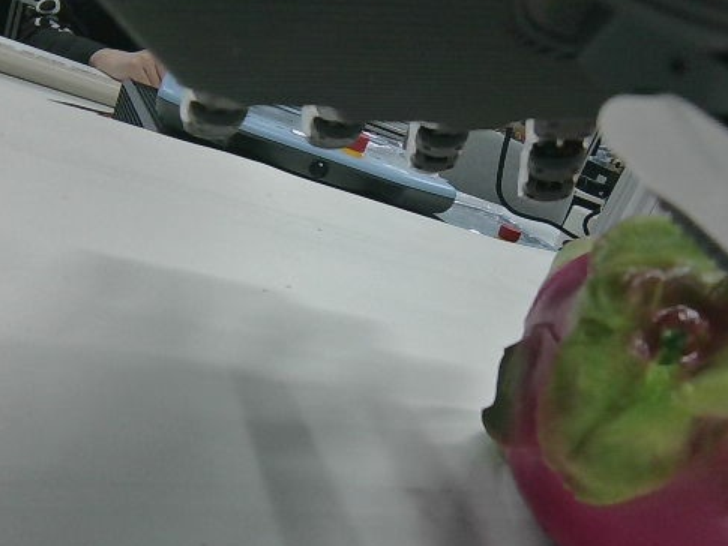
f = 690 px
> Can you tell me which is farther away, pixel (77, 288) or the fruit near (671, 440)? Format: JSON
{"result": "pixel (77, 288)"}
> Which of pixel (320, 171) and pixel (458, 353) is at the greater distance from the camera? Format: JSON
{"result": "pixel (320, 171)"}
> I need the actual distance from pixel (458, 353) to the fruit near (671, 440), not the on-screen one. Report lengths in cm. Format: JSON
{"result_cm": 18.9}
> For this image, determine the depth of pixel (267, 143). Report lengths in cm. Format: JSON
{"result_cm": 61.6}
> How far off is pixel (367, 360) from whoever took this picture, in cm? Format: JSON
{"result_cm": 29.1}
> Does pixel (6, 374) lie beyond 10cm of the camera? Format: JSON
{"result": true}
> Report the depth value at pixel (105, 183). Report lengths in cm. Format: JSON
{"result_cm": 36.5}
